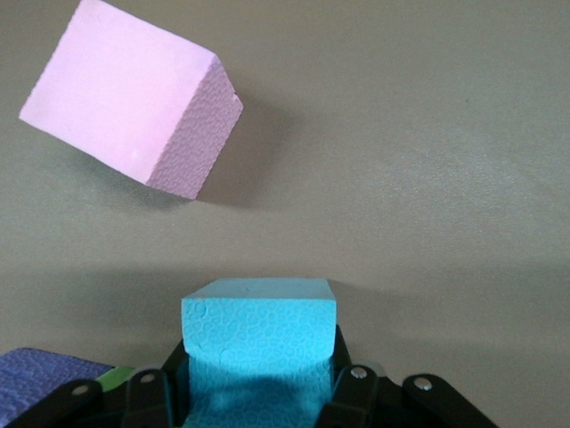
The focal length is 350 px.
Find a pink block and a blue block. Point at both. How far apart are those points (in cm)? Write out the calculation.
Pink block: pixel (127, 91), depth: about 13.7 cm
Blue block: pixel (258, 336), depth: about 12.6 cm
Difference in the image plane: about 10.8 cm
Depth difference = 13.7 - 12.6 = 1.1 cm
Straight-line distance = sqrt(difference in the image plane^2 + depth difference^2) = sqrt(10.8^2 + 1.1^2) = 10.9 cm
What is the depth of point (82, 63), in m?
0.139
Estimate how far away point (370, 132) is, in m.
0.187
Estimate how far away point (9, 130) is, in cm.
20.5
